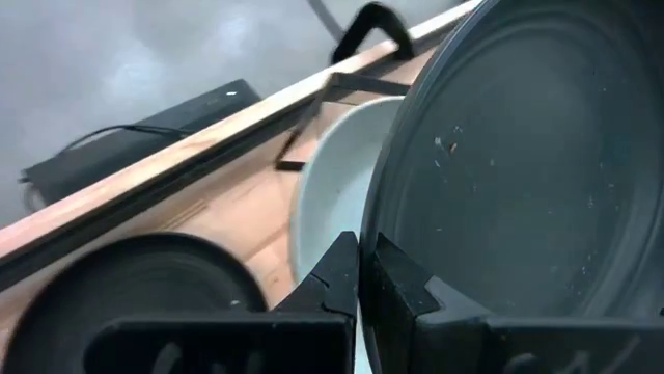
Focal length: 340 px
How far off is the spot at (581, 177) from whoever took this picture (centimetres)? 14.7cm.
What's the range from the camera to the spot at (442, 95) (centimetres)? 11.0cm.
Would you say the spot at (367, 271) or the spot at (77, 199) is farther from the camera? The spot at (77, 199).
Can you tell me which is farther away, the spot at (638, 185) or the spot at (84, 249)? The spot at (84, 249).
How far away from the viewer does the spot at (372, 223) sit (centimetres)? 9.3cm.
Work out how far the spot at (77, 199) is from the spot at (372, 223). (Unit: centimetres) 31.6cm.
How long would a straight line from the spot at (367, 271) to the spot at (638, 185) be (centimetres)? 15.8cm.
